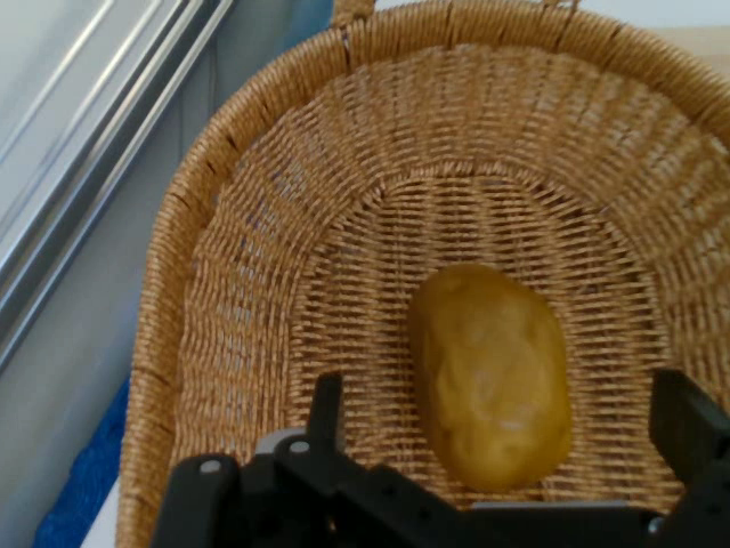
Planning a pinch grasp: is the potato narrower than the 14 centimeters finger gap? Yes.
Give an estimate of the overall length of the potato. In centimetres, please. Approx. 9.3 centimeters.
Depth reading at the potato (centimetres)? Approx. 26.1 centimeters.
